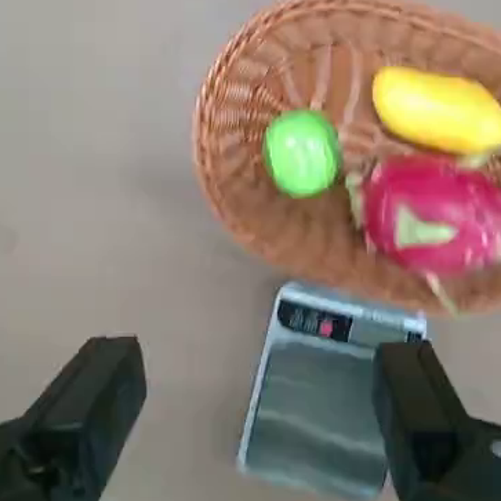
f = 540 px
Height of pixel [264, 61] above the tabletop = 29 millimetres.
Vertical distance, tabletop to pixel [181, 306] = 0 millimetres.
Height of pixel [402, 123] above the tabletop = 56 millimetres.
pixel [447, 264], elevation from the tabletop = 107 millimetres.
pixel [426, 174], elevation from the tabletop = 99 millimetres.
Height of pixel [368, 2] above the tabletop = 69 millimetres.
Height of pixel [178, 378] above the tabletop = 0 millimetres.
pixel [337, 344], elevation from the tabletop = 19 millimetres.
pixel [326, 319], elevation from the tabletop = 19 millimetres.
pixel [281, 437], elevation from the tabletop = 22 millimetres.
